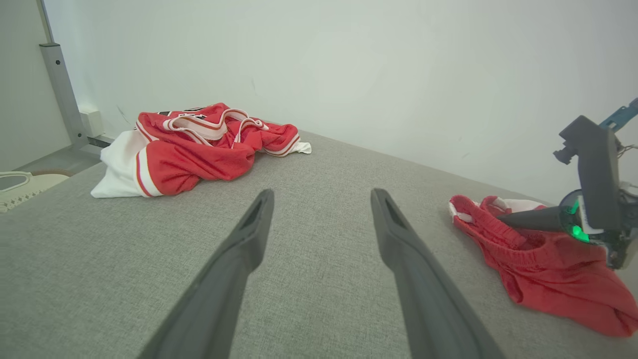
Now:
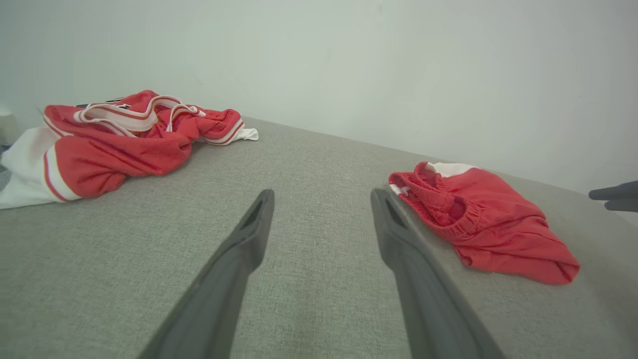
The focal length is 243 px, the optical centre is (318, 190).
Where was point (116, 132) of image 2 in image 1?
[196, 140]
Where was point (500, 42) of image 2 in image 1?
[567, 68]
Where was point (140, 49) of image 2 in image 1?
[210, 62]
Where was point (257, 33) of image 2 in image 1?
[316, 52]
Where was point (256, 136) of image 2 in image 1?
[309, 150]
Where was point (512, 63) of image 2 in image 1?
[579, 90]
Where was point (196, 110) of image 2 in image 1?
[261, 124]
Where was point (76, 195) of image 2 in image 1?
[159, 192]
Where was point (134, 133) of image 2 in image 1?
[209, 142]
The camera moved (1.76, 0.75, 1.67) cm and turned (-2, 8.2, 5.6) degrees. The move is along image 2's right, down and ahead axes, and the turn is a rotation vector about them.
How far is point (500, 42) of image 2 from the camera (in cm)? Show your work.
In image 1: (567, 68)
Lens distortion: too large to triangulate
Estimated depth ≈ 52.4 cm
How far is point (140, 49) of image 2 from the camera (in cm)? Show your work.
In image 1: (210, 62)
Lens distortion: too large to triangulate
Estimated depth ≈ 55.5 cm
